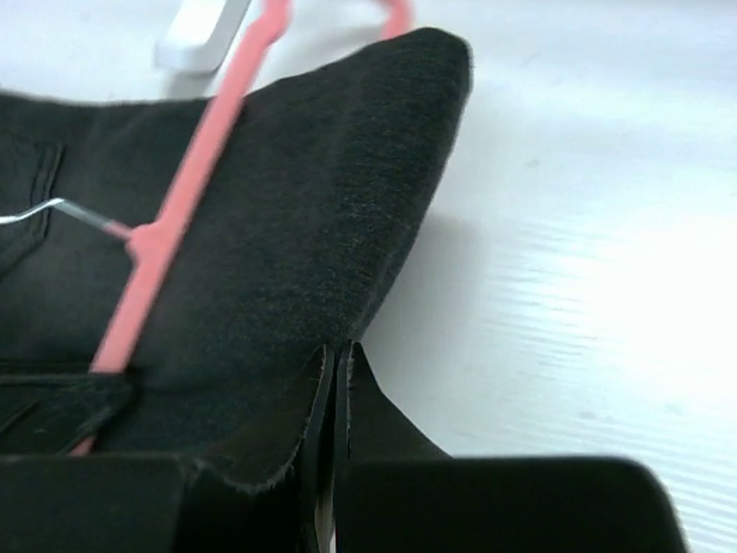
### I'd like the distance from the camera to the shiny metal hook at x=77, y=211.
0.283 meters

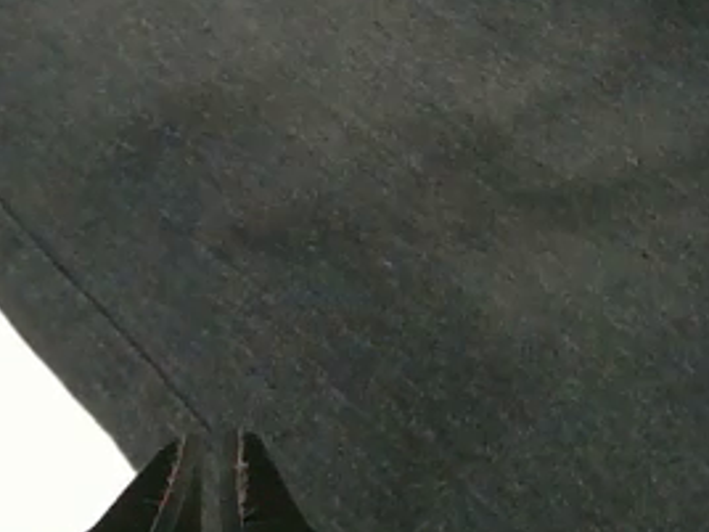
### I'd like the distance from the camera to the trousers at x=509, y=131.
0.236 meters

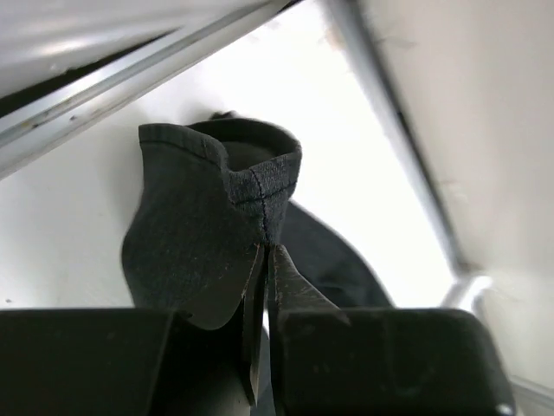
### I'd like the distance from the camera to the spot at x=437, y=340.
0.032 meters

